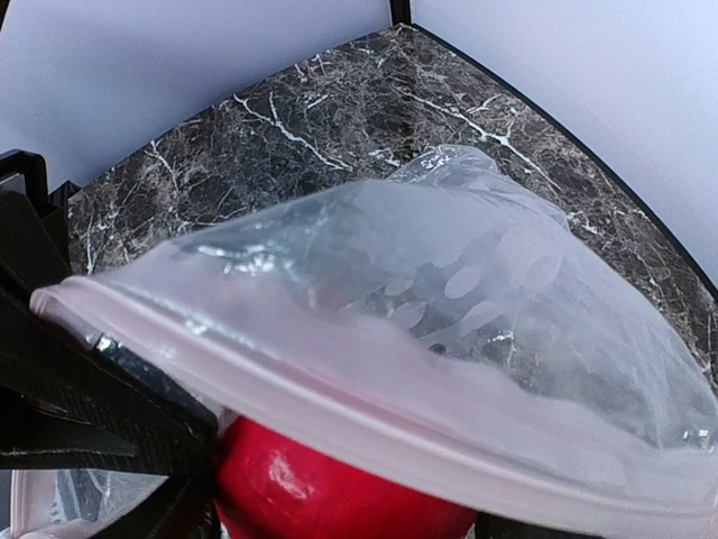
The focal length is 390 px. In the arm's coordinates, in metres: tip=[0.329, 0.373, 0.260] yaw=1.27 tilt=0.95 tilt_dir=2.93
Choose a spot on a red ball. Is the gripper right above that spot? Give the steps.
Red ball: at (327, 495)
Spot straight below the gripper: (350, 465)
Gap right in the picture ~ 0.001 m
Gap up in the picture ~ -0.006 m
Picture right, in the arm's axes = (cos(yaw), sin(yaw)) = (cos(1.27), sin(1.27)) = (0.296, 0.955)
Picture up, in the arm's axes = (-sin(yaw), cos(yaw)) = (-0.955, 0.296)
Move = gap right * picture right + gap up * picture up = 0.001 * (0.296, 0.955) + (-0.006) * (-0.955, 0.296) = (0.006, -0.001) m
New position = tip + move = (0.329, 0.373) + (0.006, -0.001) = (0.335, 0.372) m
Distance to move = sqrt(0.006**2 + (-0.001)**2) = 0.006 m
Lined up (within 0.02 m)? 0.006 < 0.02, so yes
